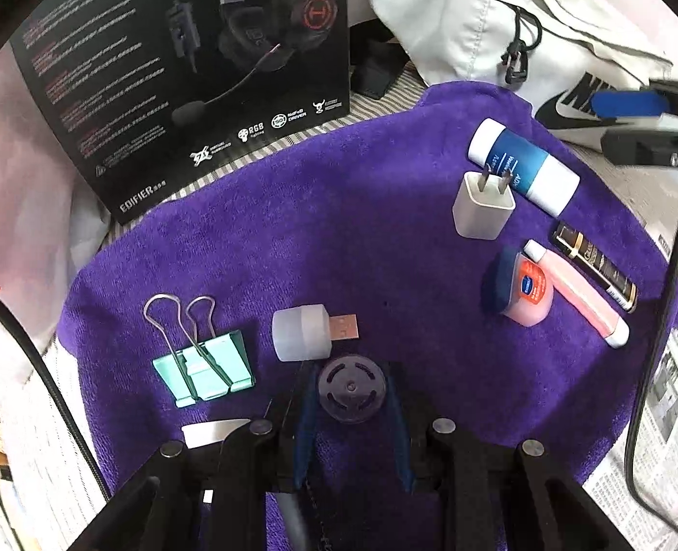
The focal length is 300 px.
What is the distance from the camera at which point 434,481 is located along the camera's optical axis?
6.1cm

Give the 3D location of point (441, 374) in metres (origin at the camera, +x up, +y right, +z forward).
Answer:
(-0.044, 0.046, 0.122)

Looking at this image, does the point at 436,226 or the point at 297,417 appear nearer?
the point at 297,417

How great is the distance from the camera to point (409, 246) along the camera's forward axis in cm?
15.4

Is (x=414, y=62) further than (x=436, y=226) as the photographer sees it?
Yes

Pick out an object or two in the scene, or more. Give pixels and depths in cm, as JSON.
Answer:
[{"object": "pink balm stick", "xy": [584, 297], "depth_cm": 12.3}, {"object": "white scrap", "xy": [215, 430], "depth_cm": 9.0}, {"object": "small round grey spool", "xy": [351, 392], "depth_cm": 10.6}, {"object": "Vaseline tin", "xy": [526, 292], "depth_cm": 11.8}, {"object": "dark lighter", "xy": [596, 267], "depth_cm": 13.4}, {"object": "mint binder clip", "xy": [206, 370], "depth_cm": 11.3}]

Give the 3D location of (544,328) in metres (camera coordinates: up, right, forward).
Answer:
(-0.026, 0.107, 0.127)

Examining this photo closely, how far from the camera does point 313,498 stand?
0.098 metres

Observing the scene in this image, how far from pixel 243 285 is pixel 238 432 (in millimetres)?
87

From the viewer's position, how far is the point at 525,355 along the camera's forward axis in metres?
0.122

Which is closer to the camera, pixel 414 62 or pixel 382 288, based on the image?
pixel 382 288

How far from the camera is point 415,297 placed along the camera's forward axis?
5.52 inches

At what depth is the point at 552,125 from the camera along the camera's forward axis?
194 mm

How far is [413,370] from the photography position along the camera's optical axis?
12.3cm

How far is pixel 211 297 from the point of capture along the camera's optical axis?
145 millimetres

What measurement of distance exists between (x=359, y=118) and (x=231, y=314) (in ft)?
0.617

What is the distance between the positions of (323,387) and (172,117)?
0.595 feet

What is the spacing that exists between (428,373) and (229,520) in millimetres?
102
